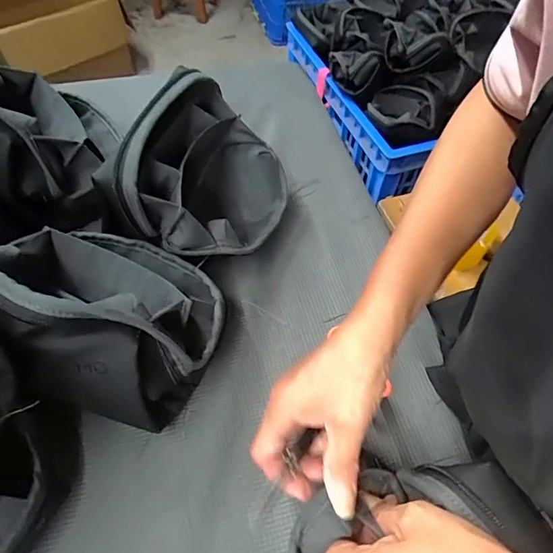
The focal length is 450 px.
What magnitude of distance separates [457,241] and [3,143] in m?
0.374

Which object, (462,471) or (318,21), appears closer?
(462,471)

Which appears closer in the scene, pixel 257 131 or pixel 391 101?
pixel 257 131

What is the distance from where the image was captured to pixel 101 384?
0.285 meters

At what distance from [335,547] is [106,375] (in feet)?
0.553

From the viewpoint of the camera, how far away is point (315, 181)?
512mm

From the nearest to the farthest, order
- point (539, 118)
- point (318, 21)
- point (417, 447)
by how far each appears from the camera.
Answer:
point (539, 118) < point (417, 447) < point (318, 21)

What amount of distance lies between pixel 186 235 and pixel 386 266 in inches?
6.50

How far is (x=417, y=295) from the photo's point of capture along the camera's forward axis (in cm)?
28.9

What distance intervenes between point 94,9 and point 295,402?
104.63 inches

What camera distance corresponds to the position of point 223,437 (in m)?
0.353

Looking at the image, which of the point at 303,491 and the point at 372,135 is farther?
the point at 372,135

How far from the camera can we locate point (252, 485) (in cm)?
34.5

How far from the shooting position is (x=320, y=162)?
0.526 m

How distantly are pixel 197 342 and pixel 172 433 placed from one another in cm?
7.2

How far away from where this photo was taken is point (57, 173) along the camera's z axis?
419mm

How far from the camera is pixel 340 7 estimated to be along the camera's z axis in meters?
1.163

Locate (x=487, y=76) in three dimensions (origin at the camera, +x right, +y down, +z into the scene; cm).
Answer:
(14.0, -13.3, 30.0)

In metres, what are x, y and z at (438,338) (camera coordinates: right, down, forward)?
(0.139, 0.053, 0.386)

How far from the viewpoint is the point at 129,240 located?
0.400 m

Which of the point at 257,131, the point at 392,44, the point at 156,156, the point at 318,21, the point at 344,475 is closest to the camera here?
the point at 344,475

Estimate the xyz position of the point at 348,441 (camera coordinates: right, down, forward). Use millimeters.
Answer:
(41, 94, 257)

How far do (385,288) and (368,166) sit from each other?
900 mm
